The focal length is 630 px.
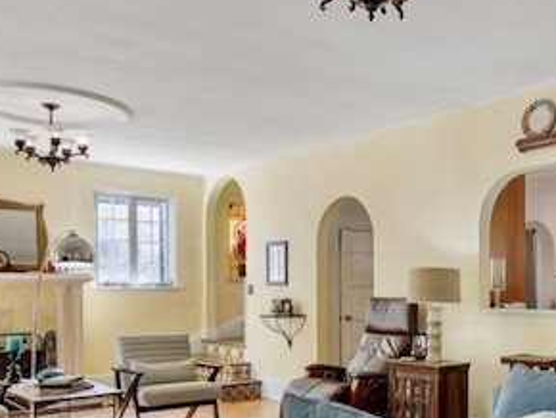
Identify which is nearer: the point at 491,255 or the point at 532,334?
the point at 532,334

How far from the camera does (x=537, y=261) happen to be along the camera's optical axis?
8.33m

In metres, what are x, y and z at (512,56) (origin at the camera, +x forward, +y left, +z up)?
(4.00, -1.53, 0.99)

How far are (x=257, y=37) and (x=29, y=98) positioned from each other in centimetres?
240

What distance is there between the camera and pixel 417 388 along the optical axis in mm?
4527

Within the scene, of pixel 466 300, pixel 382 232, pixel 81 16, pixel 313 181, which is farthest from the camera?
pixel 313 181

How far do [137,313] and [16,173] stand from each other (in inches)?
83.7

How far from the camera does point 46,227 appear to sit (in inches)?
310

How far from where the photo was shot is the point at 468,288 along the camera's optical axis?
16.2 ft

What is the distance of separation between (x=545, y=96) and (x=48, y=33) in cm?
328

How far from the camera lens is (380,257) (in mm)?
5919

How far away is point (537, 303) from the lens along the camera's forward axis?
26.4 feet

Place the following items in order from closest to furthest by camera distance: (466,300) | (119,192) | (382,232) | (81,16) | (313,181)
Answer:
(81,16), (466,300), (382,232), (313,181), (119,192)

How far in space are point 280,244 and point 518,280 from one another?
287 centimetres

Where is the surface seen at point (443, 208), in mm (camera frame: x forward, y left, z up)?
(5248, -1429, 9)

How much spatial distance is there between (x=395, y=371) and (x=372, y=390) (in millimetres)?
289

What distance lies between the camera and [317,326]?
6818mm

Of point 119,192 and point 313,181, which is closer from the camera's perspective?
point 313,181

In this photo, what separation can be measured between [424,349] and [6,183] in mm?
5129

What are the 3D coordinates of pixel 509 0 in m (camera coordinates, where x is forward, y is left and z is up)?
(3.27, -1.22, 1.09)

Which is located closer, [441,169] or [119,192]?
[441,169]

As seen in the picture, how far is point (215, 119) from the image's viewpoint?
608 cm

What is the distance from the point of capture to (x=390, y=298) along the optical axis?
5.58 meters
